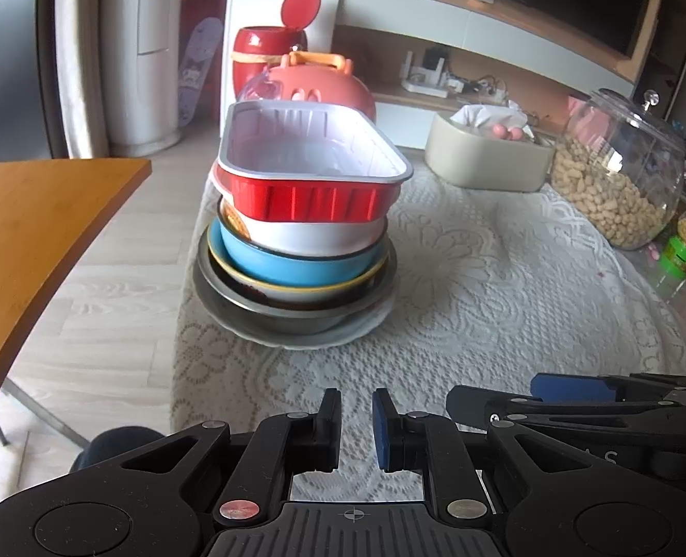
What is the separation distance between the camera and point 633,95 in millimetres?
1509

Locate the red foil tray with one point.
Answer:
(310, 176)

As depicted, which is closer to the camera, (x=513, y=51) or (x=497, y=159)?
(x=497, y=159)

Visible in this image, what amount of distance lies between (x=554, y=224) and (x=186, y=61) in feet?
5.328

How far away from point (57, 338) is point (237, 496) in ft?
2.969

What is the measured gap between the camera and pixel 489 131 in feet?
1.802

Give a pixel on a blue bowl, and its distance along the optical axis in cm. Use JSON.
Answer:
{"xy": [295, 266], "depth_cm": 25.3}

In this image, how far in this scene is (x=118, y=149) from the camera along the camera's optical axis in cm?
131.9

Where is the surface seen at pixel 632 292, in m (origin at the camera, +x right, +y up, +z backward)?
(0.425, -0.013, -0.454)

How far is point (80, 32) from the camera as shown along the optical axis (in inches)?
35.06

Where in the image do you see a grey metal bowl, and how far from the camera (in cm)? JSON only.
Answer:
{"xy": [269, 315], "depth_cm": 25.6}

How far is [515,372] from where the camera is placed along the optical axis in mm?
318

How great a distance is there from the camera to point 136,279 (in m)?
0.866

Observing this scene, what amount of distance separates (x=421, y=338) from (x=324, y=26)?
4.479ft

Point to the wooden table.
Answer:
(16, 233)

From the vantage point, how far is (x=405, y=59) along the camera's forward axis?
163.2 centimetres

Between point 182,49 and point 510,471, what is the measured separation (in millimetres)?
1838

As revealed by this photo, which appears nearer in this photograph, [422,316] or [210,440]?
[210,440]

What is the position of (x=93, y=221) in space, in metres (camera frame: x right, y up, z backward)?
(-0.180, 0.044, -0.235)

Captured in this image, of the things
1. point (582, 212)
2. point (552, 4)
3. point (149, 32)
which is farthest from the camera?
point (552, 4)

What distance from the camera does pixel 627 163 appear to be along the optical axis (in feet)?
1.606
